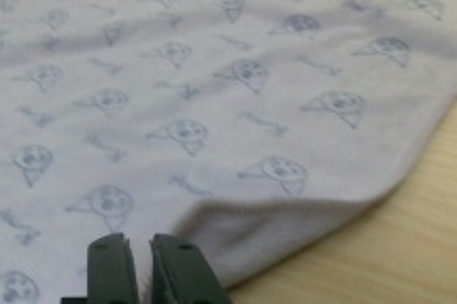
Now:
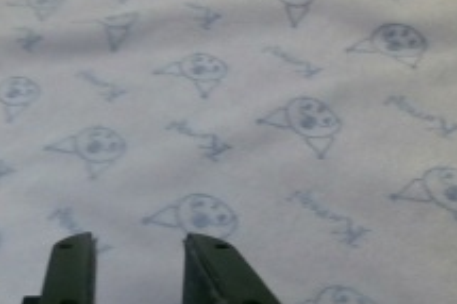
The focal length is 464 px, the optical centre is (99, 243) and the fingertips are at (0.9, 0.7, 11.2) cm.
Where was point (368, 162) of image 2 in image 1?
[286, 93]
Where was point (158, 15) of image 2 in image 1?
[139, 21]
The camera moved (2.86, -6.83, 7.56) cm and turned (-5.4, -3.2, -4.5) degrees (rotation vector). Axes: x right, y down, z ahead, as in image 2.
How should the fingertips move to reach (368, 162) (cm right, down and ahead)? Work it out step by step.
In image 1: (286, 93)
Lens distortion: small
Without the rotation = (286, 93) rotated by (5.4, 3.2, 4.5) degrees = (338, 56)
Parallax in y = 56 − 162 = -106 px
Pixels from centre = 56 − 243 = -187 px
Depth = (focal length × move down − pixels from centre × move ahead) / parallax = (464 × (-6.83) − (-187) × 7.56) / (-106) = (-3169.12 − (-1413.72)) / (-106) = -1755.4 / (-106) = 16.6 cm
Right of the camera = (x − centre x) × depth / focal length = (368 − 99) × 16.6 / 464 = 9.6 cm
Down from the camera = (y − centre y) × depth / focal length = (162 − 243) × 16.6 / 464 = -2.9 cm
Offset = (right, down, depth) − fingertips = (9.6, -2.9, 16.6) − (0.9, 0.7, 11.2) = (8.7, -3.6, 5.4) cm
Would closing now pinch that exact spot? no
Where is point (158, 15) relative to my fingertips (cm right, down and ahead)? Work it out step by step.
In image 1: (139, 21)
Lens distortion: small
Without the rotation = (139, 21) rotated by (5.4, 3.2, 4.5) degrees = (188, -32)
Parallax in y = -32 − 15 = -47 px
Pixels from centre = -32 − 243 = -275 px
Depth = (focal length × move down − pixels from centre × move ahead) / parallax = (464 × (-6.83) − (-275) × 7.56) / (-47) = (-3169.12 − (-2079)) / (-47) = -1090.12 / (-47) = 23.2 cm
Right of the camera = (x − centre x) × depth / focal length = (158 − 99) × 23.2 / 464 = 2.9 cm
Down from the camera = (y − centre y) × depth / focal length = (15 − 243) × 23.2 / 464 = -11.4 cm
Offset = (right, down, depth) − fingertips = (2.9, -11.4, 23.2) − (0.9, 0.7, 11.2) = (2.0, -12.1, 12.0) cm
Would closing now pinch that exact spot? no
